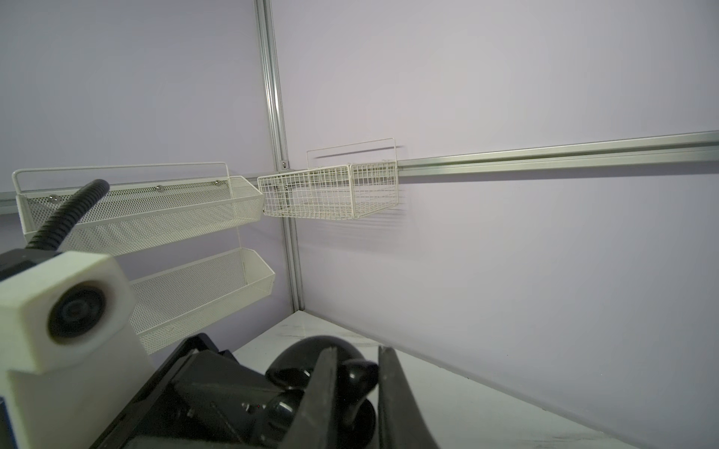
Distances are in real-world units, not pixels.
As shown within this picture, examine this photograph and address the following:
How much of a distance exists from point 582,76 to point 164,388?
51.3cm

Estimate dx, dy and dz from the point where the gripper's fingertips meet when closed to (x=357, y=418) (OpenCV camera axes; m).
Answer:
(0.000, -0.004, -0.032)

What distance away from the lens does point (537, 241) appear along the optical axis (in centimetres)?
40.1

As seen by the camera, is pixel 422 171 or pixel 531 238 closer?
pixel 531 238

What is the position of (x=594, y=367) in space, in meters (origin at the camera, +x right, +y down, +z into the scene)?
(0.369, 0.213, 0.388)

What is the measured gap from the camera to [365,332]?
0.68 meters

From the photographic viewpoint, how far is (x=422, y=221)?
0.52m

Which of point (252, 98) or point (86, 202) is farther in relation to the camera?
point (252, 98)

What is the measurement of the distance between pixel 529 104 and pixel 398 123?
0.22m

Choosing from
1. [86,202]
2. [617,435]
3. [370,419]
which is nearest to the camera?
[370,419]

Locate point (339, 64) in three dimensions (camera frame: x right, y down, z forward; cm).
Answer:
(-3.4, -32.5, 56.7)

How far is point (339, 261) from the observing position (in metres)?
0.69

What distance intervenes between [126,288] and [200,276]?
530 mm

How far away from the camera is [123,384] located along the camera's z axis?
4.85 inches

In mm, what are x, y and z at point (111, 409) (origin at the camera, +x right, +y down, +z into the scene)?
(-116, 85, 120)

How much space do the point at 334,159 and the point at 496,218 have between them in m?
0.38

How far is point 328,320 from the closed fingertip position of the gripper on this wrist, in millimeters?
715

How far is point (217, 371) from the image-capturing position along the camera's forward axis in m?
0.13

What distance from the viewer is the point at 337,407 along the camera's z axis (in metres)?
0.07

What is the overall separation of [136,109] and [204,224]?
0.25 metres

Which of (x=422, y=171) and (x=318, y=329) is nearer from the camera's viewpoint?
(x=422, y=171)

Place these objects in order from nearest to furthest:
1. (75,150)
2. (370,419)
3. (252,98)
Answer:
1. (370,419)
2. (75,150)
3. (252,98)

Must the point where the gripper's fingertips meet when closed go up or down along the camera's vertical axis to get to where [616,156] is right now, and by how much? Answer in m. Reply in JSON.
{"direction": "up", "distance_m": 0.123}

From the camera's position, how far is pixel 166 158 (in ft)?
1.75

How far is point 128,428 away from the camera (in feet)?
0.35

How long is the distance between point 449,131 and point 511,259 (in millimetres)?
231

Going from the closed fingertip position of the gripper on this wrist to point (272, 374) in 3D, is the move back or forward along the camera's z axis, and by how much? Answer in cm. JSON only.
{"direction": "forward", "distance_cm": 2.1}
